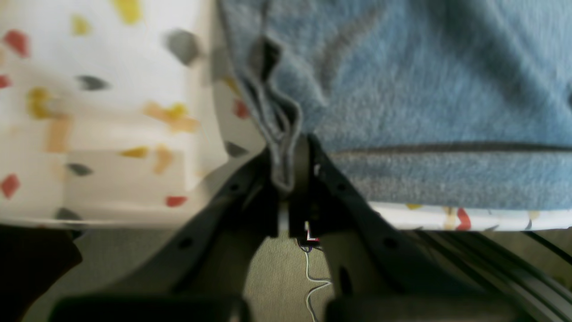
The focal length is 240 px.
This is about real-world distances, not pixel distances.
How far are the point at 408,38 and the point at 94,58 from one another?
0.482ft

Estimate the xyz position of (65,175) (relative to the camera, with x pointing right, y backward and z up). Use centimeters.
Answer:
(-10.1, -10.8, -0.5)

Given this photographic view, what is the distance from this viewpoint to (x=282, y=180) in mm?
98

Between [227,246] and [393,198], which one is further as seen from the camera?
[393,198]

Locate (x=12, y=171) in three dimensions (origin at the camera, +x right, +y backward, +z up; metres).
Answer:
(-0.121, -0.103, -0.004)

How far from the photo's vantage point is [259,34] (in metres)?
0.102

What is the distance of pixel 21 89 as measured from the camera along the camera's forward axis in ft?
0.320

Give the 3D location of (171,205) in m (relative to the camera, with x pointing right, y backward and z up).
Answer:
(-0.058, -0.117, -0.020)

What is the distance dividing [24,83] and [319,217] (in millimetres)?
133

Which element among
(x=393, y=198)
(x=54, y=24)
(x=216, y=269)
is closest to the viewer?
(x=216, y=269)

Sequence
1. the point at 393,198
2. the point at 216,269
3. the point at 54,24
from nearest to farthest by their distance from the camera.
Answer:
the point at 216,269, the point at 54,24, the point at 393,198

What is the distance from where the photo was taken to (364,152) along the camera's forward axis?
12.9 cm

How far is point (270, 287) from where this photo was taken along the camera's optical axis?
0.999 metres

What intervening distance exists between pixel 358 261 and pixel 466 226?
0.412 ft

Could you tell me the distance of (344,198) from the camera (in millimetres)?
80

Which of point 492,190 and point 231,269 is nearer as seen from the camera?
point 231,269

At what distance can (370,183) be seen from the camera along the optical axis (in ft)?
0.429

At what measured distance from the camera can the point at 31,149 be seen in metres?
0.103

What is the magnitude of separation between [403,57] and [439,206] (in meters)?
0.088

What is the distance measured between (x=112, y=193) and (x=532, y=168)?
0.792ft

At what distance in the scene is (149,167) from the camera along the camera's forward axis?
0.112 meters

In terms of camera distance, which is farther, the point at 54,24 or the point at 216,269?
the point at 54,24

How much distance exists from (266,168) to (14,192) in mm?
111
